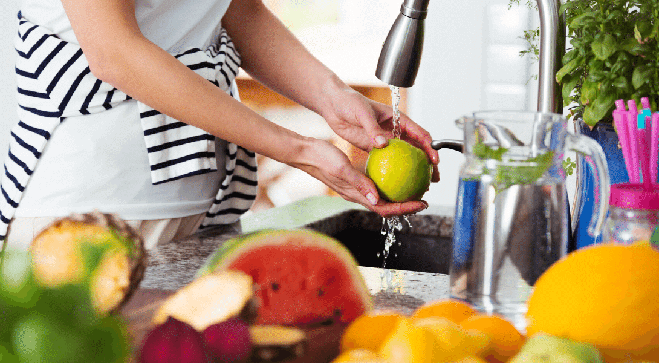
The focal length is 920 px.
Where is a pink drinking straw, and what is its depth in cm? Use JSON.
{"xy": [633, 140], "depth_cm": 118.4}
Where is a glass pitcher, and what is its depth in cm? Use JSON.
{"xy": [514, 206], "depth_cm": 109.4}
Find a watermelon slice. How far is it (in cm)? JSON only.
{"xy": [297, 276], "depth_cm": 89.6}
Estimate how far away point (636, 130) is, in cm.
117.8
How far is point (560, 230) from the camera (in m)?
1.105
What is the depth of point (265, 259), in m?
0.908
